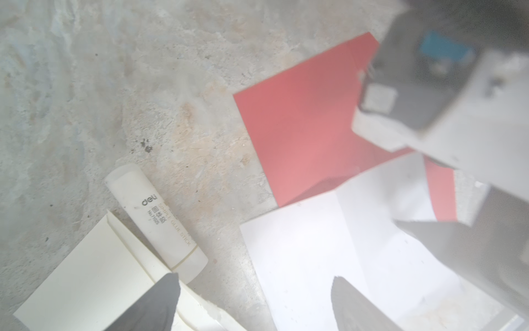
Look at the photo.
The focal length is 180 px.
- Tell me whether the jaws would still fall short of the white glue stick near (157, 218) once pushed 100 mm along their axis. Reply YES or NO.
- NO
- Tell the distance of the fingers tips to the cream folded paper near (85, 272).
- 163 mm from the fingertips.
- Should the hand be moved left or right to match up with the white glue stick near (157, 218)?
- That's left.
